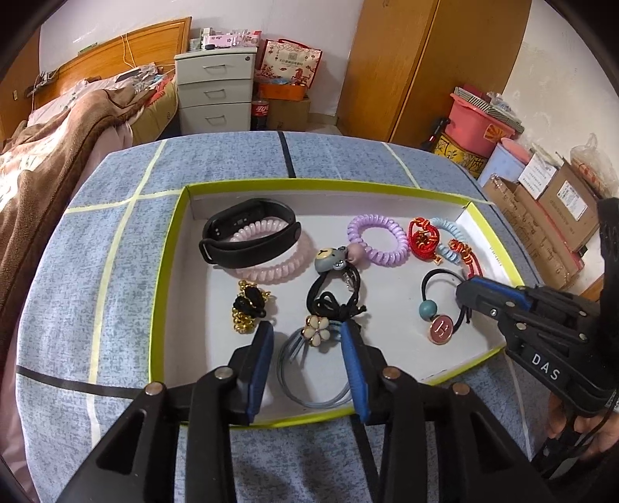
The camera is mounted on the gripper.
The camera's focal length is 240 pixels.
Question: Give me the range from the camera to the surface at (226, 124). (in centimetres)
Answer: About 103.6cm

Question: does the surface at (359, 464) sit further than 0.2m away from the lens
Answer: No

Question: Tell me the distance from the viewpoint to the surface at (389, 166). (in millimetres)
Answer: About 267mm

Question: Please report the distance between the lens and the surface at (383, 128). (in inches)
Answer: About 36.2in

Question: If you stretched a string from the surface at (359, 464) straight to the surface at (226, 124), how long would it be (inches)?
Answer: About 53.0in

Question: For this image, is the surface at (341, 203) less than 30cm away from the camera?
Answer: Yes

